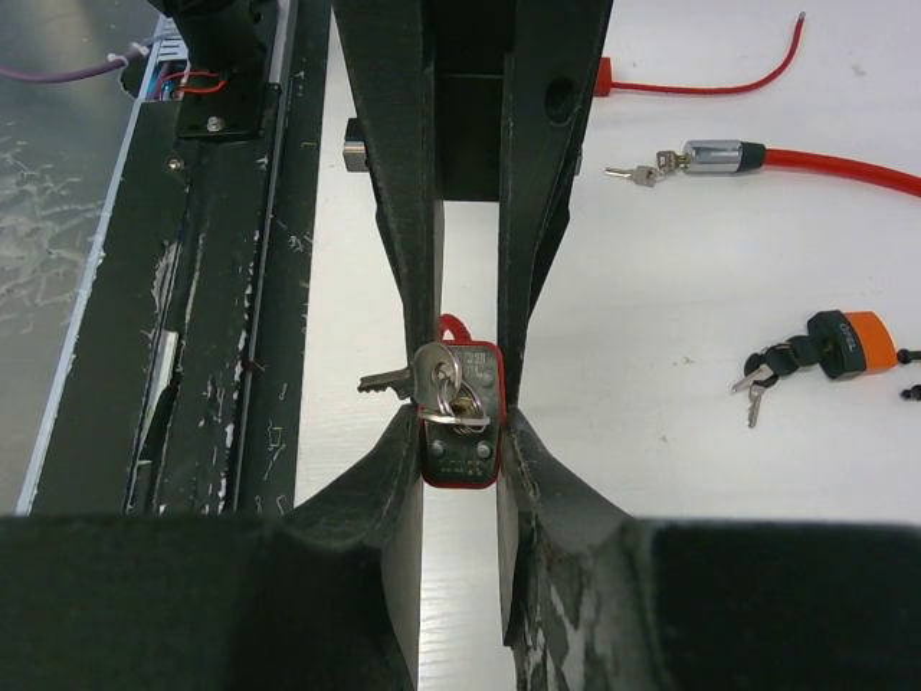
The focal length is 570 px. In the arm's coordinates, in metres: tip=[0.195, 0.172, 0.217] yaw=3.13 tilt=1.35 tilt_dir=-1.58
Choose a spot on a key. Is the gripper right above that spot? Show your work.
Key: pixel (643, 176)
Where the gripper would land: (463, 422)
Offset right in the image ≈ 0.142 m
Offset up in the image ≈ 0.284 m
Image right, in the arm's axes = (cos(yaw), sin(yaw)) = (cos(3.13), sin(3.13)) = (-1.000, 0.012)
Image up, in the arm's axes = (-sin(yaw), cos(yaw)) = (-0.012, -1.000)
Move = offset right × image right + offset up × image up = 0.142 × (-1.000, 0.012) + 0.284 × (-0.012, -1.000) = (-0.145, -0.282) m
Target = tip + move = (0.195, 0.172) + (-0.145, -0.282) = (0.050, -0.110) m
Distance to move = √((-0.145)² + (-0.282)²) = 0.317 m
Lined up (within 0.02 m)? 0.317 ≥ 0.02, so no
